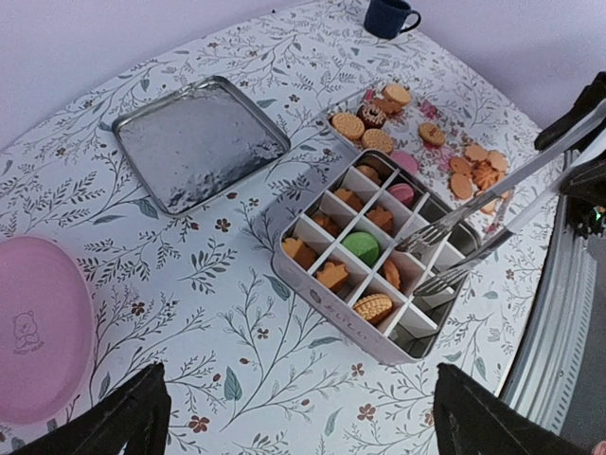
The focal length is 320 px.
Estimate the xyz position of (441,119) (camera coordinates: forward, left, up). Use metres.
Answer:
(0.512, -0.249, 0.181)

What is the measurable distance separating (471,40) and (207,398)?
895 mm

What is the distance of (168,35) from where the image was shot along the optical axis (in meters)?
0.459

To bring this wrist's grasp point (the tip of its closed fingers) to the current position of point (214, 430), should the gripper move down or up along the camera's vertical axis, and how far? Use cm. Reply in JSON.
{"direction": "down", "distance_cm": 13.9}

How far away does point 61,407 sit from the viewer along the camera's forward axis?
20.8cm

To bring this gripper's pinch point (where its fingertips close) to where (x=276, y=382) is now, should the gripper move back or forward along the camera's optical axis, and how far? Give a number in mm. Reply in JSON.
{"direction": "forward", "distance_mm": 188}

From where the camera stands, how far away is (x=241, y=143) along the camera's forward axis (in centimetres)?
39.9

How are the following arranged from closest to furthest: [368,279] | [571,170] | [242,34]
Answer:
[571,170] < [368,279] < [242,34]

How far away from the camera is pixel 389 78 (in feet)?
1.783

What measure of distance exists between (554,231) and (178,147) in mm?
632

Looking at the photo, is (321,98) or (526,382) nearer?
(526,382)

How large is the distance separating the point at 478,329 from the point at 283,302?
24.7 cm

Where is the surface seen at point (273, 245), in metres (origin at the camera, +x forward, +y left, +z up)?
(0.348, 0.029, -0.025)

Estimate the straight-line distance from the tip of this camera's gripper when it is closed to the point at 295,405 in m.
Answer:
0.218

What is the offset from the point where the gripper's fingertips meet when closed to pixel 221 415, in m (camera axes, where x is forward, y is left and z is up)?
(0.164, 0.074, -0.126)

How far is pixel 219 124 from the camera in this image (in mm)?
407

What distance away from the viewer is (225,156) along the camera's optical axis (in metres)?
0.385

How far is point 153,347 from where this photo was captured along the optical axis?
0.896ft

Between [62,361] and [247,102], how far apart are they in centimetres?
39.8

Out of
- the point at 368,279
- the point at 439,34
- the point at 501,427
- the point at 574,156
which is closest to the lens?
the point at 501,427

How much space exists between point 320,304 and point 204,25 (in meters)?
0.525

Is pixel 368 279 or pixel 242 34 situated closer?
pixel 368 279

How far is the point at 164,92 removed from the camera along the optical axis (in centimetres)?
42.4

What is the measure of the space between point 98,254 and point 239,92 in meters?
0.293

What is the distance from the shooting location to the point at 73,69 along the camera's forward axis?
0.357 m

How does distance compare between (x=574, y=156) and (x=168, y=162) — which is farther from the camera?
(x=574, y=156)

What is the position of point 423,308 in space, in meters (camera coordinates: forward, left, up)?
(0.330, -0.136, -0.094)
